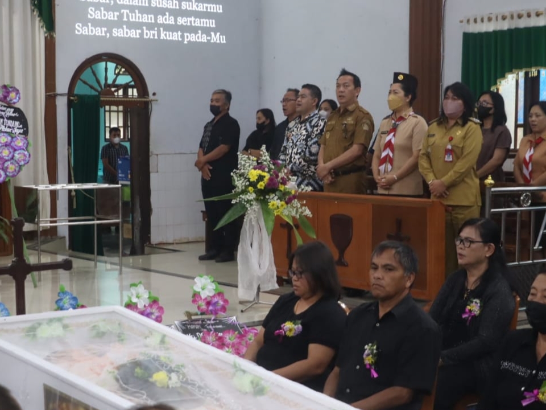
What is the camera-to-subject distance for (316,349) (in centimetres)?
349

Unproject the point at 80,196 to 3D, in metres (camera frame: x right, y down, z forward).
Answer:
(-2.27, -0.10, 10.55)

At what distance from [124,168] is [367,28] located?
11.7 ft

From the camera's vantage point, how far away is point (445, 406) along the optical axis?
144 inches

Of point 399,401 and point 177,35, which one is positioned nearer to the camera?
point 399,401

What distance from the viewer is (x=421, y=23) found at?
32.2 ft

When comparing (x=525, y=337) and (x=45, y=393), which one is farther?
(x=525, y=337)

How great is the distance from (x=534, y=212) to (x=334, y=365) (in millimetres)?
3555

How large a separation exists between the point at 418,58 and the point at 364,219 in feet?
11.5

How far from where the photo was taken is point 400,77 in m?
6.97

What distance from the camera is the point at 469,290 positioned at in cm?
388

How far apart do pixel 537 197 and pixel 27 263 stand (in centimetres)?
395

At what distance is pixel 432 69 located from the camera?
974 cm

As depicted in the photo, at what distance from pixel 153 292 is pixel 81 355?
483cm

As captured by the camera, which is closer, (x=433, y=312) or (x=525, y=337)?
(x=525, y=337)

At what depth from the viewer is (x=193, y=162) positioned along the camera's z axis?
11603 mm

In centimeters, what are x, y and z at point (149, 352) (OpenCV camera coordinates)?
(-39, 46, 278)

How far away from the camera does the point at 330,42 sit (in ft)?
36.2

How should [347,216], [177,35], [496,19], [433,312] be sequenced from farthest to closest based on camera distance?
[177,35], [496,19], [347,216], [433,312]

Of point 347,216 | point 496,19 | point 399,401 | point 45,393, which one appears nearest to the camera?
point 45,393

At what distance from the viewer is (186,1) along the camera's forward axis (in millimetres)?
11324

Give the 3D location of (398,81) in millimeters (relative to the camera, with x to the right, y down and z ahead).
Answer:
(992, -970, 6963)

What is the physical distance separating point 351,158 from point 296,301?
3653 mm
